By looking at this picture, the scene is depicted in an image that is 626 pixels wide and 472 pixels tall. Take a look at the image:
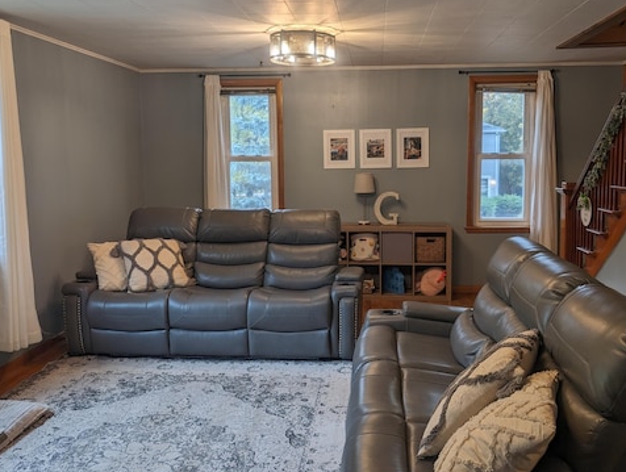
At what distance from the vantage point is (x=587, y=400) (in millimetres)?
1571

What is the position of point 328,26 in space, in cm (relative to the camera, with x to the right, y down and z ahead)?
(11, -148, 397)

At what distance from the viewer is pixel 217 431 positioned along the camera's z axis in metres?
3.12

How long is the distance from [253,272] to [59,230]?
1.57 m

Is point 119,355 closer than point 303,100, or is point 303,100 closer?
point 119,355

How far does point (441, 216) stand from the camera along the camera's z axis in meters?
6.02

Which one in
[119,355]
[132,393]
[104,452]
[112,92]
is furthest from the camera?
[112,92]

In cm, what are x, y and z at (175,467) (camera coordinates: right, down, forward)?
(-65, 110, 277)

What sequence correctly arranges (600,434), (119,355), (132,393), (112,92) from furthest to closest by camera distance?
(112,92)
(119,355)
(132,393)
(600,434)

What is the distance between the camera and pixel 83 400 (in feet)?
11.7

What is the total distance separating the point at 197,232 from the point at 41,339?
1394 mm

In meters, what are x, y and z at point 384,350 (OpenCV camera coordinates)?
(0.38, 0.60, 2.97)

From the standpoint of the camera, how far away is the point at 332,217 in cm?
466

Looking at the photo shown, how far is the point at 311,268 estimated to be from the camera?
14.8 ft

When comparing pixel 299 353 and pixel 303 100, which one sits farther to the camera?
pixel 303 100

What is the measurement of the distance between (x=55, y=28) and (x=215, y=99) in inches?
81.7

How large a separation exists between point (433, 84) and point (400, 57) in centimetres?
71

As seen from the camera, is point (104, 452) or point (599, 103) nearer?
point (104, 452)

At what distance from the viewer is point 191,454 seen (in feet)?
9.49

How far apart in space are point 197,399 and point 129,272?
1.30m

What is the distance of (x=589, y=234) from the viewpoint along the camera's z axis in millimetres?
4183

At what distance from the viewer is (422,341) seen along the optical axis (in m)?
3.19

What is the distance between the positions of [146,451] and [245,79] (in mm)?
4136
